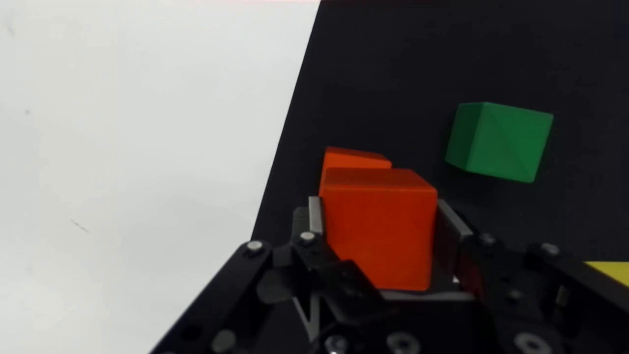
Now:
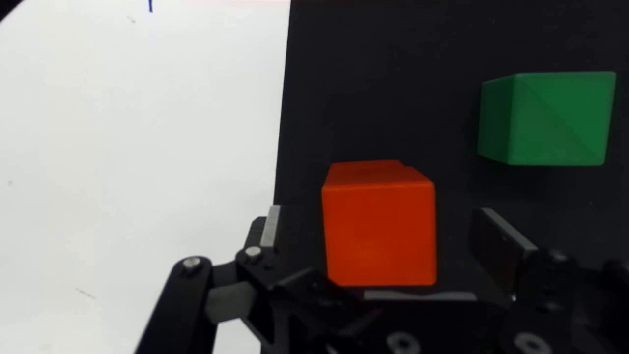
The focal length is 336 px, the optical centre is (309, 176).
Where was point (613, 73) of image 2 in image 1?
[552, 116]
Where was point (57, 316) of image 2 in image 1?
[48, 245]
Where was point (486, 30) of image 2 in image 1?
[468, 62]
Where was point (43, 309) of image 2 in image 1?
[34, 236]
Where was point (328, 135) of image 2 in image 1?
[327, 123]
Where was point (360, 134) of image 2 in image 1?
[354, 128]
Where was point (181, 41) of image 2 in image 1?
[215, 16]
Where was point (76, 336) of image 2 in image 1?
[63, 265]
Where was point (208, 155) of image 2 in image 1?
[220, 121]
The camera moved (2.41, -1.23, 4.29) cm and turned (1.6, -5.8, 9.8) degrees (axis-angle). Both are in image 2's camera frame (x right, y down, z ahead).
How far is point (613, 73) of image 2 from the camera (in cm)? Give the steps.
Same point in image 1: (552, 116)
Lens distortion: small
Without the rotation = (552, 116) rotated by (-1.6, 5.8, -9.8) degrees = (591, 75)
Shift in x = 591 - 613 = -22 px
Pixels from centre = 591 - 309 = 282 px
Depth = (focal length * move right - pixels from centre * move ahead) / shift = (336 * 2.41 - 282 * 4.29) / (-22) = (809.76 - 1209.78) / (-22) = -400.02 / (-22) = 18.2 cm
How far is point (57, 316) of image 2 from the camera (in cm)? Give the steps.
Same point in image 1: (48, 245)
Lens distortion: small
Without the rotation = (48, 245) rotated by (-1.6, 5.8, -9.8) degrees = (112, 288)
Shift in x = 112 - 57 = 55 px
Pixels from centre = 112 - 309 = -197 px
Depth = (focal length * move right - pixels from centre * move ahead) / shift = (336 * 2.41 - (-197) * 4.29) / 55 = (809.76 - (-845.13)) / 55 = 1654.89 / 55 = 30.1 cm
